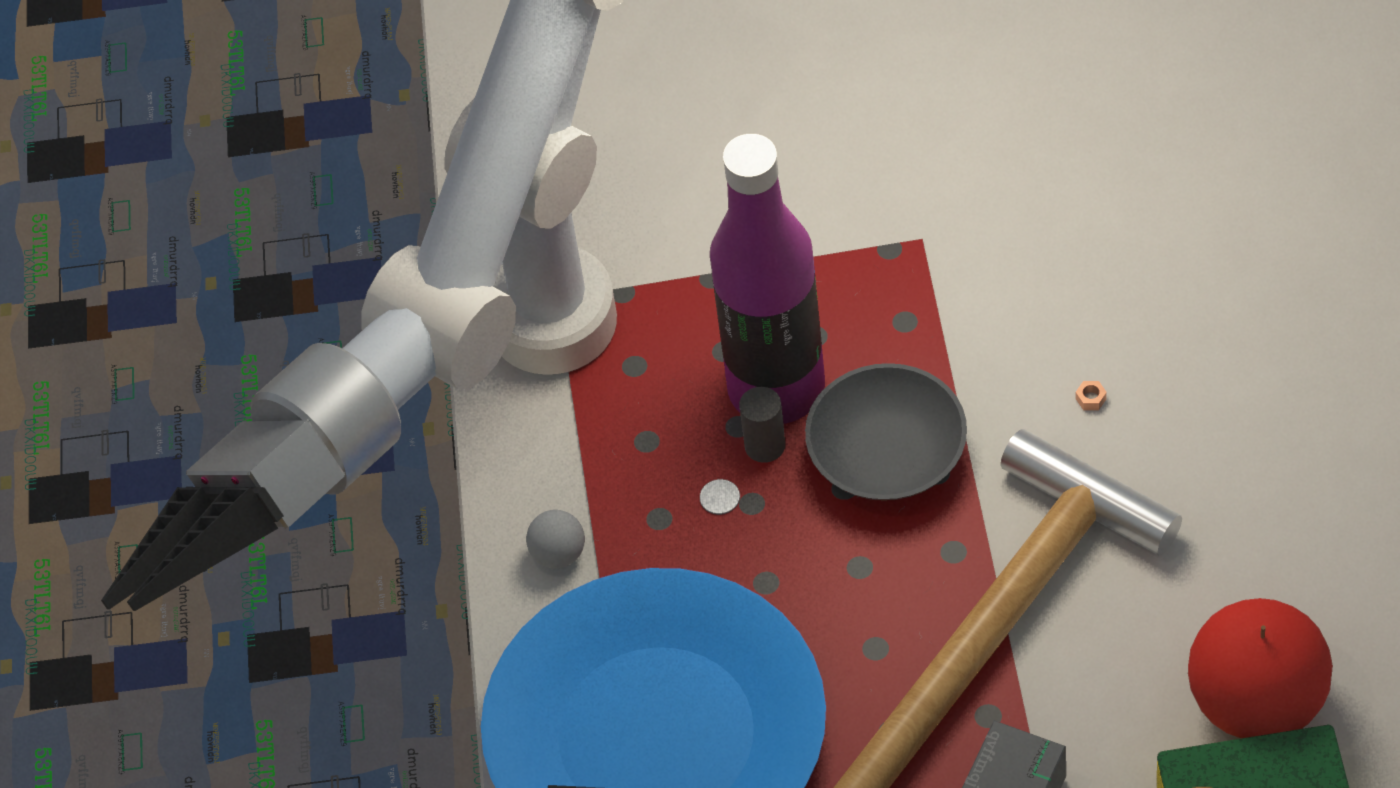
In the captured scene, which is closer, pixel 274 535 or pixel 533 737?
pixel 533 737

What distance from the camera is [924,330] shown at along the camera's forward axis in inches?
95.14

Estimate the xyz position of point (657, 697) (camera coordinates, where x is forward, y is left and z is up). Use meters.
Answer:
(2.284, 0.025, -0.176)

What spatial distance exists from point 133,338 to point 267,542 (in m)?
0.260

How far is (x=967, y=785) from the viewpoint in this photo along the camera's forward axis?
7.214 feet

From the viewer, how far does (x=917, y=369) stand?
7.774ft

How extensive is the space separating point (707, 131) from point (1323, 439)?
0.447 meters

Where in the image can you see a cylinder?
[762, 424]

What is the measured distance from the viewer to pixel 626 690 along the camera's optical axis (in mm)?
2289

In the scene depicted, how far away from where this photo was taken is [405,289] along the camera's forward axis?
2.245m

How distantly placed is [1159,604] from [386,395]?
469mm

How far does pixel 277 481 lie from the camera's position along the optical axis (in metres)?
2.162

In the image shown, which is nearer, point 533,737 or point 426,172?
point 533,737

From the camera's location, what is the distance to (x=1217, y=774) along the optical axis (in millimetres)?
2193

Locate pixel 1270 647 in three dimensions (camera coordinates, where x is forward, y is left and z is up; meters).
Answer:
(2.192, -0.317, -0.141)

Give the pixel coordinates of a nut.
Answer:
(1091,388)

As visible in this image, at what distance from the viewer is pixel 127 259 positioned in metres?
3.596

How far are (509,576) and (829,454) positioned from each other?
0.205 meters

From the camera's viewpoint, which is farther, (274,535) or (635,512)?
(274,535)
